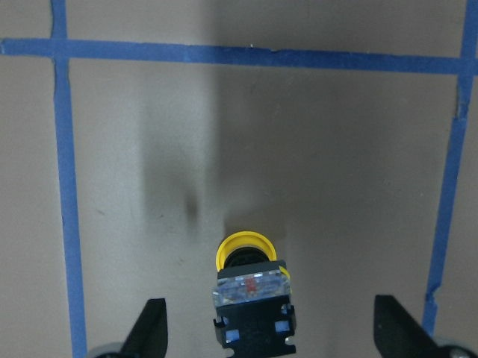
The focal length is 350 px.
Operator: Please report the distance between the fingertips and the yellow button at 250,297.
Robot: 0.011 meters
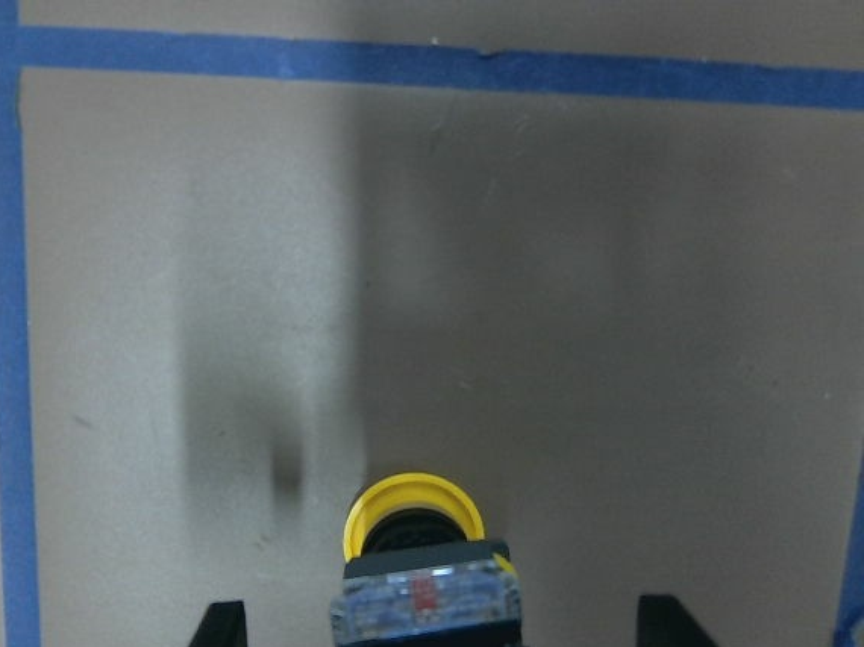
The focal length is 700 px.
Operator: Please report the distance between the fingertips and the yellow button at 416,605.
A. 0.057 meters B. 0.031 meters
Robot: B. 0.031 meters
